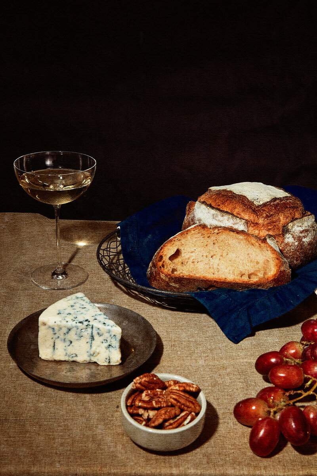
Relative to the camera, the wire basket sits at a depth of 0.882 metres.
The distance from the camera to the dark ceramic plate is 0.776 metres.
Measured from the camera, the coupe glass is 0.943 metres away.
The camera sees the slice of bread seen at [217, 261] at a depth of 0.939 metres.
